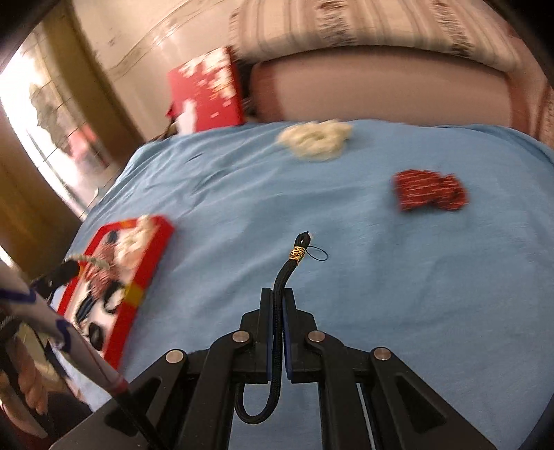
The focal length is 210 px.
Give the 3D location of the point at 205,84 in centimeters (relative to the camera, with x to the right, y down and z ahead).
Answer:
(-18.3, -41.3, 43.7)

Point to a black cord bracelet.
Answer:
(282,276)

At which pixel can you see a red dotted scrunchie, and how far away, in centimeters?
[429, 190], 17.8 centimeters

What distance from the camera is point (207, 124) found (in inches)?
20.27

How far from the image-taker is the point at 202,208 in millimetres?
320

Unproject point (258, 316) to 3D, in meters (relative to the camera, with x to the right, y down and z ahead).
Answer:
(-0.007, 0.037, 0.096)

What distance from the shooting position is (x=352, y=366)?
6.5cm

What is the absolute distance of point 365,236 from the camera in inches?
8.14

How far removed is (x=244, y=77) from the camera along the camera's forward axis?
44.5 cm

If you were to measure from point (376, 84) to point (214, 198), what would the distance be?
419 mm

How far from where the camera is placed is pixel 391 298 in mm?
162

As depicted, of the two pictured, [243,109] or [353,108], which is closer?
[353,108]

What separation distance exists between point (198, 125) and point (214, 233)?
0.43 m

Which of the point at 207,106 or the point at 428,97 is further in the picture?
the point at 207,106

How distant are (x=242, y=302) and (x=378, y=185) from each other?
0.694 feet

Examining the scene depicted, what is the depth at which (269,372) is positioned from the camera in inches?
2.58

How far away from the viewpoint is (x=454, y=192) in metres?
0.17

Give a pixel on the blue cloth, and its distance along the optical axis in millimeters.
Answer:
(380, 276), 178 millimeters

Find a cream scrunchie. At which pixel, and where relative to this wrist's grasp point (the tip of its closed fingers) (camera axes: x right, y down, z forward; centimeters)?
[317,138], offset (6.9, -19.8, 18.3)

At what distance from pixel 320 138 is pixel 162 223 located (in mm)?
277

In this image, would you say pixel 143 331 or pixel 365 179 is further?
pixel 365 179
